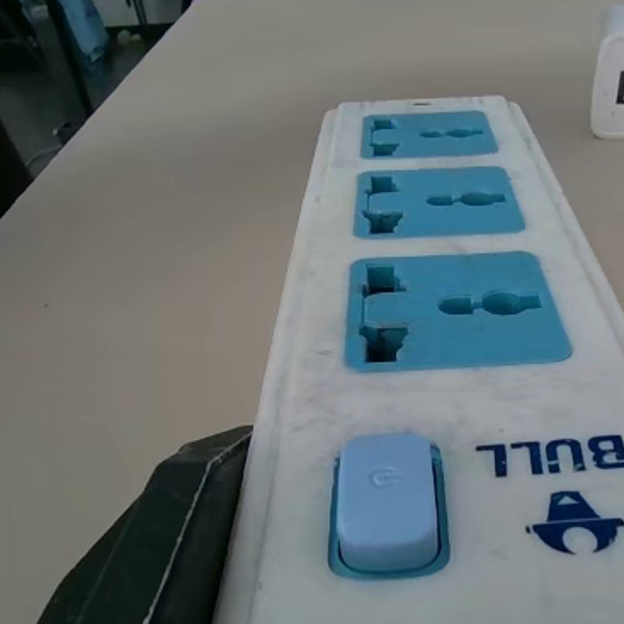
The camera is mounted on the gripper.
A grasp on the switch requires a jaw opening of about 0.010 meters.
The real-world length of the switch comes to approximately 0.016 meters.
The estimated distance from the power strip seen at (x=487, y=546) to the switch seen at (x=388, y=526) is 0.011 meters.
